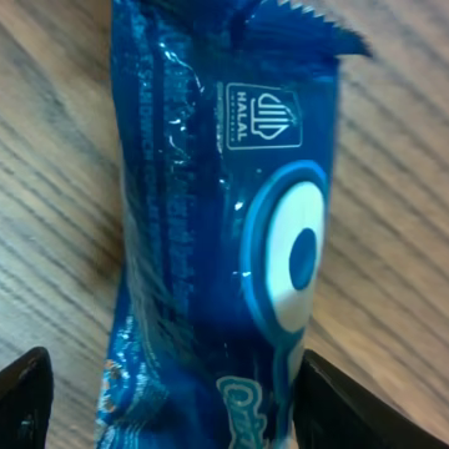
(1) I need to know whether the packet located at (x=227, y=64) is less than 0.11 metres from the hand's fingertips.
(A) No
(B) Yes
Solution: (B)
